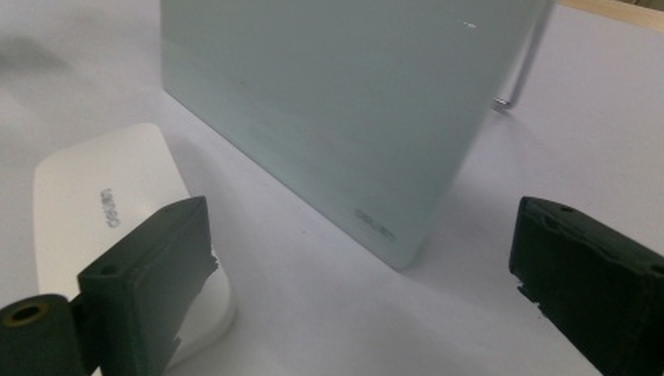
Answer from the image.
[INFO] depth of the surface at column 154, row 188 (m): 0.16
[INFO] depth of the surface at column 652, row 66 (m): 0.26
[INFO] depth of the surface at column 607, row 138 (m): 0.21
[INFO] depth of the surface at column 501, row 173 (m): 0.19
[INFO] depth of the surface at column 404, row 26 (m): 0.12
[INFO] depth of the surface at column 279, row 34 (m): 0.16
